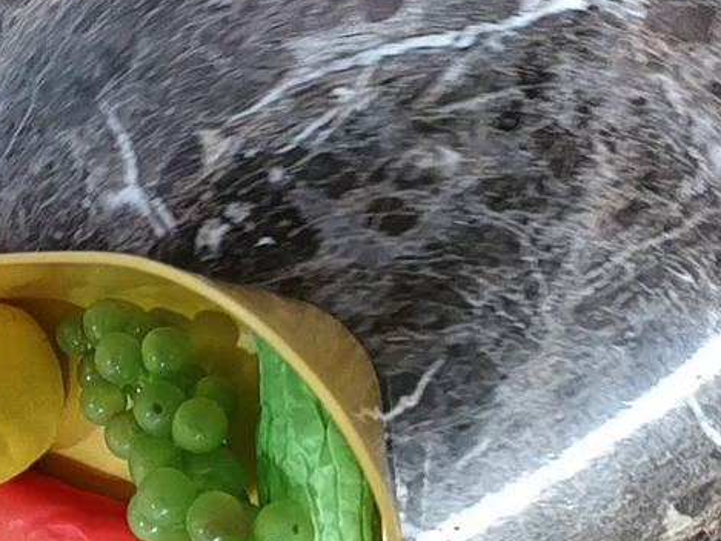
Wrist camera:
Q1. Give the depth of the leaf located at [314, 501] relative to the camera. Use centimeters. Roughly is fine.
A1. 13 cm

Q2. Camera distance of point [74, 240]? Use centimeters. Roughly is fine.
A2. 21 cm

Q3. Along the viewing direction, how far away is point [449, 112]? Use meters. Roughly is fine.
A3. 0.19 m

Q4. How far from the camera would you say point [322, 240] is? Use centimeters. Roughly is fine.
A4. 19 cm

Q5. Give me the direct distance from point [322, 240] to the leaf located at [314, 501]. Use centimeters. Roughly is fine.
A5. 9 cm

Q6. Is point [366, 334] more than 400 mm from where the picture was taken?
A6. no

